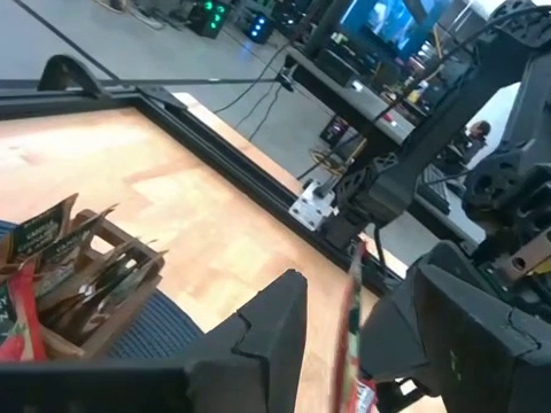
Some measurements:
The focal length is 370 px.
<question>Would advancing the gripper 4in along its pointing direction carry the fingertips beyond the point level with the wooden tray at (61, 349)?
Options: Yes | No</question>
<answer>Yes</answer>
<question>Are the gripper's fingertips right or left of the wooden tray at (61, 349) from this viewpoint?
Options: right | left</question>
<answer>right</answer>
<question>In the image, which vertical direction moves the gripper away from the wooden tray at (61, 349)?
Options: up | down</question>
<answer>up</answer>
